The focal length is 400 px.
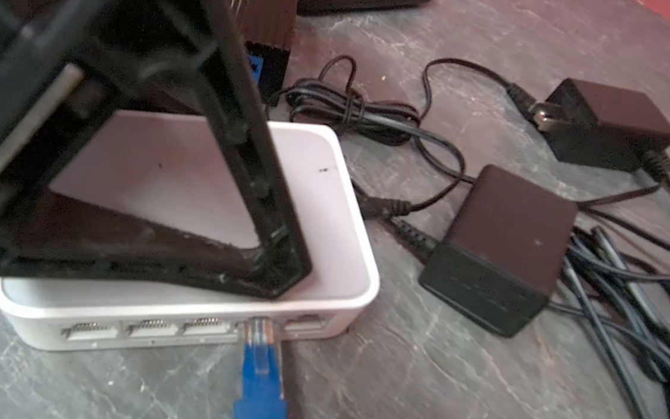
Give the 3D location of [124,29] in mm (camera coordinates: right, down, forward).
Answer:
(-27, -22, 48)

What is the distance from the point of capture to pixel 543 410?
5.81 inches

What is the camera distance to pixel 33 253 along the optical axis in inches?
2.38

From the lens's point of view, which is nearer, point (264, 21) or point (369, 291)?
point (369, 291)

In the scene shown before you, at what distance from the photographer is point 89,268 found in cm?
7.0

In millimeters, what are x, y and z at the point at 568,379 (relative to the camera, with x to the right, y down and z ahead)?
(80, 57, 159)

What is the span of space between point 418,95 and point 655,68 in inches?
9.14

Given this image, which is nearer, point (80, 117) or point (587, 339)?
point (80, 117)

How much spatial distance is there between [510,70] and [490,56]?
0.60 inches

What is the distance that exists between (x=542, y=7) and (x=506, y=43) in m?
0.090

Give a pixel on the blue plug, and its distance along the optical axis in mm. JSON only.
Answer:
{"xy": [259, 380], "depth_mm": 96}

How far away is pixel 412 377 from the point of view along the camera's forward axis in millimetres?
136

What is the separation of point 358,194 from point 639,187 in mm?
172

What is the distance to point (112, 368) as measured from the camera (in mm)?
101

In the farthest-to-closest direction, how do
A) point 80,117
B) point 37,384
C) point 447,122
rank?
point 447,122
point 37,384
point 80,117

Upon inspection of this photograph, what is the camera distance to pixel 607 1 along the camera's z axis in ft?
1.389

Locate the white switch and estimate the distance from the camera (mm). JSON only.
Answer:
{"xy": [345, 250], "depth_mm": 123}

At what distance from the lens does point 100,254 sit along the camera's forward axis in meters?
0.069

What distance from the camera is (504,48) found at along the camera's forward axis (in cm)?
30.1
